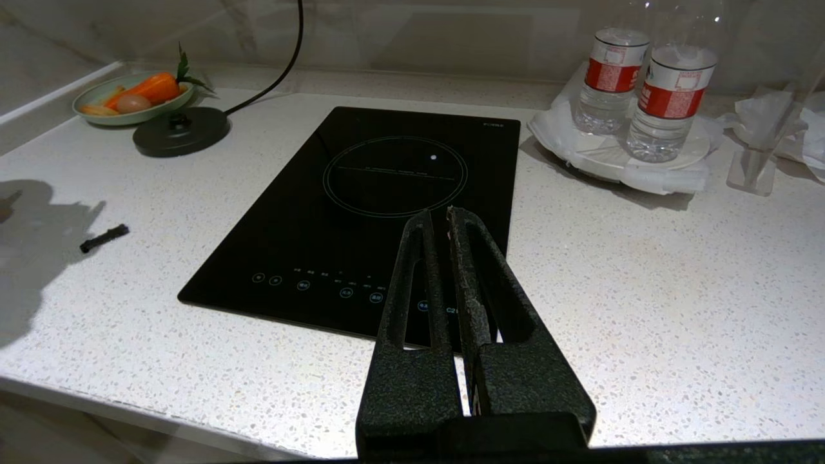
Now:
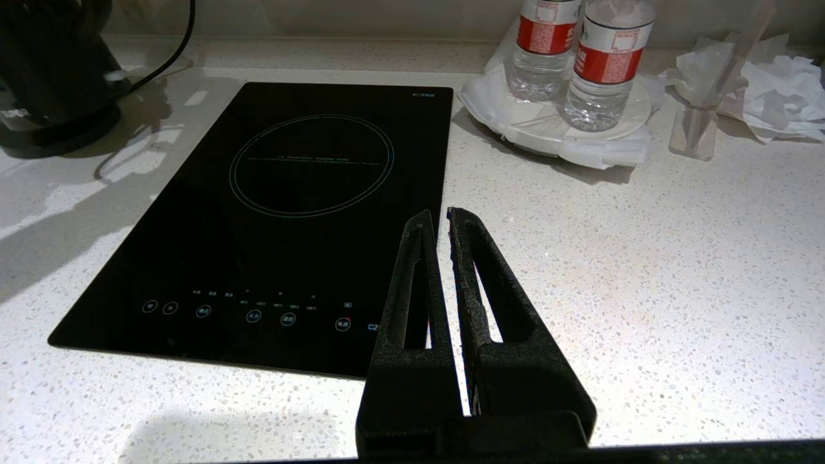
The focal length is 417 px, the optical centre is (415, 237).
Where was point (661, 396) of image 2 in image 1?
[719, 393]
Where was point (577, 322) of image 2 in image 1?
[637, 323]
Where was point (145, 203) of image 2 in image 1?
[251, 198]
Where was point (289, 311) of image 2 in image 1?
[376, 291]
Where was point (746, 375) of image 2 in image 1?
[806, 384]
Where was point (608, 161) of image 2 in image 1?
[668, 187]
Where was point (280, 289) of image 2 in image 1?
[368, 273]
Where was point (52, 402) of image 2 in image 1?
[181, 344]
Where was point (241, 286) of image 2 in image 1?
[335, 268]
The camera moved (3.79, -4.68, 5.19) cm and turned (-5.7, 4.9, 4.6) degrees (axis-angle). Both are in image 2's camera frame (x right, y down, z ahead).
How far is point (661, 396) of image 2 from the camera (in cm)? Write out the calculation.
Same point in image 1: (719, 393)
Lens distortion: small
With the camera's turn undone = (719, 393) rotated by (5.7, -4.9, -4.6) degrees = (669, 319)
Shift in y = 319 − 396 = -77 px
Pixels from centre = 319 − 237 = 82 px
Depth = (focal length × move down − pixels from centre × move ahead) ÷ shift = (417 × (-4.68) − 82 × 5.19) ÷ (-77) = (-1951.56 − 425.58) ÷ (-77) = -2377.14 ÷ (-77) = 30.9 cm
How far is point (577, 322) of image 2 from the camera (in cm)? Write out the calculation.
Same point in image 1: (637, 323)
Lens distortion: small
With the camera's turn undone = (637, 323) rotated by (5.7, -4.9, -4.6) degrees = (595, 262)
Shift in y = 262 − 322 = -60 px
Pixels from centre = 262 − 237 = 25 px
Depth = (focal length × move down − pixels from centre × move ahead) ÷ shift = (417 × (-4.68) − 25 × 5.19) ÷ (-60) = (-1951.56 − 129.75) ÷ (-60) = -2081.31 ÷ (-60) = 34.7 cm
